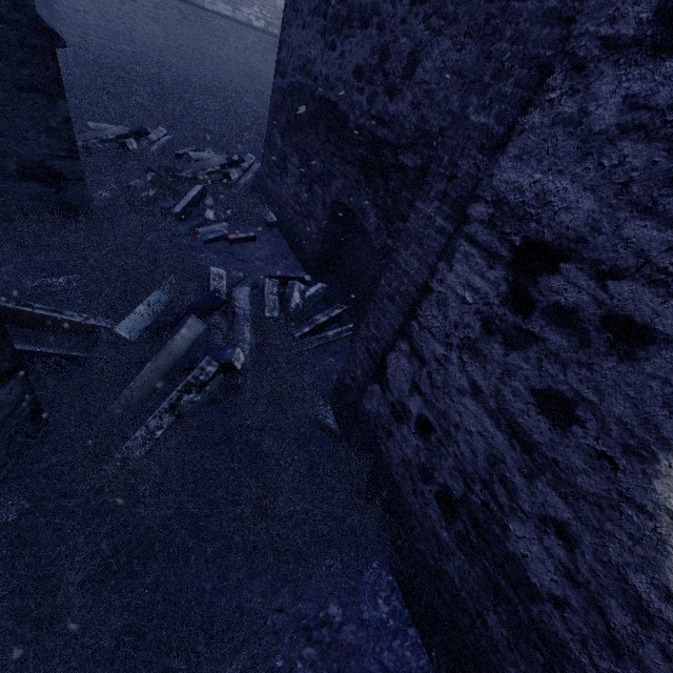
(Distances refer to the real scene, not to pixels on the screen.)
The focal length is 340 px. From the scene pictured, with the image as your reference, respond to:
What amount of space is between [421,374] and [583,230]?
121 cm

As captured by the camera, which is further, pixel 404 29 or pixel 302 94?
pixel 302 94

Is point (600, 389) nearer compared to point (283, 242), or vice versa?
point (600, 389)

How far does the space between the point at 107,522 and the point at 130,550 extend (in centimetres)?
22

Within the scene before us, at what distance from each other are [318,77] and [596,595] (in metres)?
6.01

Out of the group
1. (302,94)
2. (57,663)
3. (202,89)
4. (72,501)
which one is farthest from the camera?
(202,89)

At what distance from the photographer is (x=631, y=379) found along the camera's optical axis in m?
1.26

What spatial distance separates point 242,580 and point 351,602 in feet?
2.62

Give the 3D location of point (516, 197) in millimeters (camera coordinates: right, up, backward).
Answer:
(870, 672, -1623)

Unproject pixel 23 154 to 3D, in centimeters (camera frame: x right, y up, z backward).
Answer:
(-341, 199, -367)

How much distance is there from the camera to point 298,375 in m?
3.33

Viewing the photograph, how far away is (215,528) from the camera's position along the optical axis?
7.78 feet

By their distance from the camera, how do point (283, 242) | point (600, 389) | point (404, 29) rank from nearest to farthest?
point (600, 389)
point (404, 29)
point (283, 242)

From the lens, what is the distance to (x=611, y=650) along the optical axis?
4.44 ft

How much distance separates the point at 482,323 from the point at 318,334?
9.73ft

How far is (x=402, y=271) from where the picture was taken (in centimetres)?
239

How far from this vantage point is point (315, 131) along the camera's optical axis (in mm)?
4992

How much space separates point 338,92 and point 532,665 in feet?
18.3

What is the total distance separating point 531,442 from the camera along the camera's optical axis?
1609 mm

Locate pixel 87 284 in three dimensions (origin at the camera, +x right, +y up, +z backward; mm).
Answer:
(-2629, 550, -3557)

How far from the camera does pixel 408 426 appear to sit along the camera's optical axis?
2404mm

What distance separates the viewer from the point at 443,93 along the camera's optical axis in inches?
115

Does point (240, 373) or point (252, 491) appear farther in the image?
point (240, 373)
